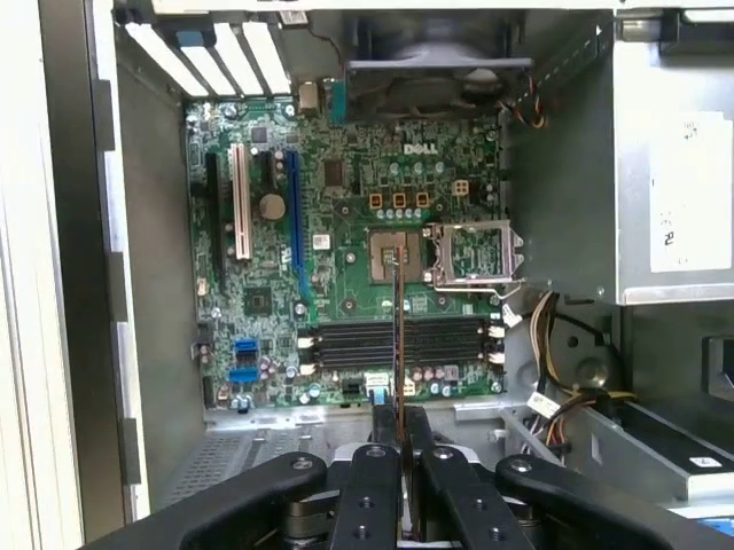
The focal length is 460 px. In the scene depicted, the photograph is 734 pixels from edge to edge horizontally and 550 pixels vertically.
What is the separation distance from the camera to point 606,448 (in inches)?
12.21

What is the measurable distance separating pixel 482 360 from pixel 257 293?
19.0 cm

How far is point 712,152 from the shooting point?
0.736 ft

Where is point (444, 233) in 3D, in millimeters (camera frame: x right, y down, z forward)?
(60, -37, 358)

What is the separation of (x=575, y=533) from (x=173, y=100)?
35.7cm

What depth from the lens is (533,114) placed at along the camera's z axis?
302 millimetres

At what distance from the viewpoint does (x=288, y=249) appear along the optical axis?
1.180 feet

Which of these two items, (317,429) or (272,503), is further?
(317,429)

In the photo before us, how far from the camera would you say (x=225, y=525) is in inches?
3.47

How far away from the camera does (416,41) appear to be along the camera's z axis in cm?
21.5

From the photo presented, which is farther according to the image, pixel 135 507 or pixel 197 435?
pixel 197 435

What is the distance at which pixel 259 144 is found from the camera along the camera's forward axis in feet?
1.16

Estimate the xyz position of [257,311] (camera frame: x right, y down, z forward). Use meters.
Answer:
(-0.088, 0.024, 0.361)

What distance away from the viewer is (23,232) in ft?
1.17

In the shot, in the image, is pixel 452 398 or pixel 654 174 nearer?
pixel 654 174

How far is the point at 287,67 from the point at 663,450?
0.33 meters

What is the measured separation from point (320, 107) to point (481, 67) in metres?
0.16
